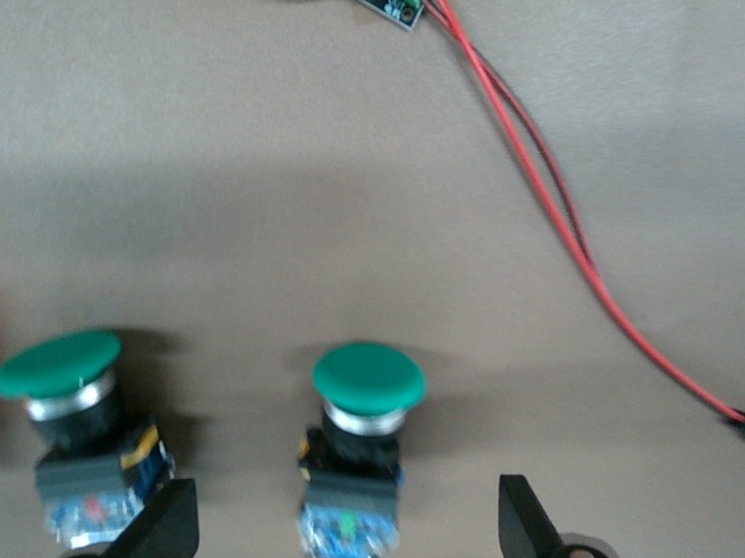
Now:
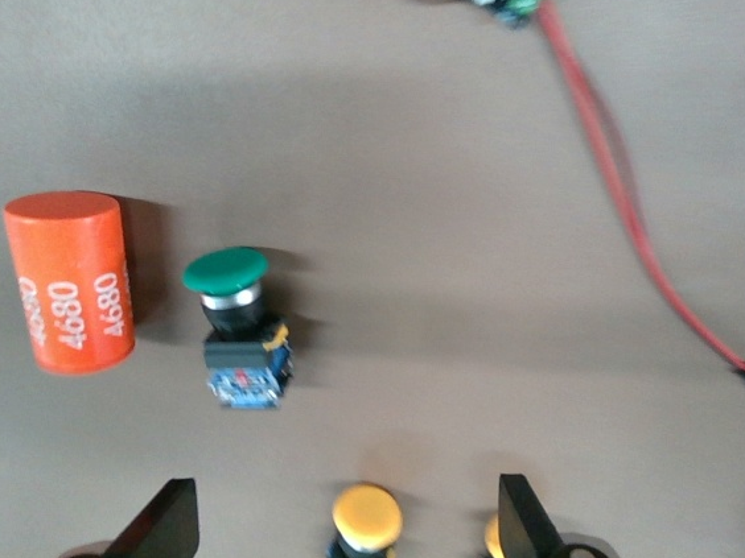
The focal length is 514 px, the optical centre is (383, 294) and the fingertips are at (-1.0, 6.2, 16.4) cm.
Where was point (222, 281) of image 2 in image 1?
[54, 379]
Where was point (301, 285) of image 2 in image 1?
[174, 372]
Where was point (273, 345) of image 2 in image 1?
[136, 457]
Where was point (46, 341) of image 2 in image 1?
out of view
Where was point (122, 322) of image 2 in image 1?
out of view
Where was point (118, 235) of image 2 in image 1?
out of view
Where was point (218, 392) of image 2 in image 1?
[64, 532]
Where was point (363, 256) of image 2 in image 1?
[252, 327]
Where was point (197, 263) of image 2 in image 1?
[19, 358]
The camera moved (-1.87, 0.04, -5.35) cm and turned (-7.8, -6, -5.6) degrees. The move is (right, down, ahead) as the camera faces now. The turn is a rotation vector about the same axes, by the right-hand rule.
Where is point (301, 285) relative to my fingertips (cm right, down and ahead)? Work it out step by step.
In image 1: (174, 372)
Lens distortion: small
With the camera's turn undone = (174, 372) rotated by (7.8, 6, 5.6) degrees = (233, 283)
Disparity in x = 233 − 301 = -68 px
Pixels from centre = 233 − 383 = -150 px
Depth = (focal length × move right − pixels from centre × move ahead) / disparity = (514 × (-1.87) − (-150) × (-5.35)) / (-68) = (-961.18 − 802.5) / (-68) = -1763.68 / (-68) = 25.9 cm
Right of the camera = (x − centre x) × depth / focal length = (301 − 383) × 25.9 / 514 = -4.1 cm
Down from the camera = (y − centre y) × depth / focal length = (285 − 294) × 25.9 / 514 = -0.5 cm
Offset = (right, down, depth) − fingertips = (-4.1, -0.5, 25.9) − (-1.0, 6.2, 16.4) = (-3.1, -6.7, 9.5) cm
Between the fingers? no
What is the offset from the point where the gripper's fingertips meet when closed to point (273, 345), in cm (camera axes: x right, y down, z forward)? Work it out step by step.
In image 1: (136, 457)
Lens distortion: small
With the camera's turn undone = (136, 457) rotated by (7.8, 6, 5.6) degrees = (195, 357)
Disparity in x = 195 − 273 = -78 px
Pixels from centre = 195 − 383 = -188 px
Depth = (focal length × move right − pixels from centre × move ahead) / disparity = (514 × (-1.87) − (-188) × (-5.35)) / (-78) = (-961.18 − 1005.8) / (-78) = -1966.98 / (-78) = 25.2 cm
Right of the camera = (x − centre x) × depth / focal length = (273 − 383) × 25.2 / 514 = -5.4 cm
Down from the camera = (y − centre y) × depth / focal length = (345 − 294) × 25.2 / 514 = 2.5 cm
Offset = (right, down, depth) − fingertips = (-5.4, 2.5, 25.2) − (-1.0, 6.2, 16.4) = (-4.4, -3.7, 8.8) cm
Between the fingers? no
